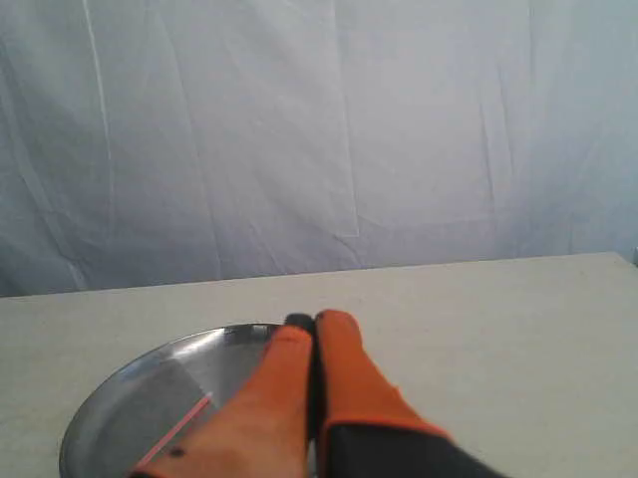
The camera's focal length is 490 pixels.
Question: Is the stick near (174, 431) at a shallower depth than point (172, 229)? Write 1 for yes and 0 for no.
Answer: 1

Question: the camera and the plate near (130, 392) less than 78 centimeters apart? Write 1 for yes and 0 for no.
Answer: 1

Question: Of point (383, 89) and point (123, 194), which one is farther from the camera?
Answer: point (123, 194)

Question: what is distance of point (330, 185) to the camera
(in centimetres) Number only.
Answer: 78.5

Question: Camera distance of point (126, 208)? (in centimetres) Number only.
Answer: 84.4

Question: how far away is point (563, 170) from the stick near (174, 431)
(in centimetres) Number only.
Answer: 63.8

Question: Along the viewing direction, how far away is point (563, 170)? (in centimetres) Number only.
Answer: 74.4

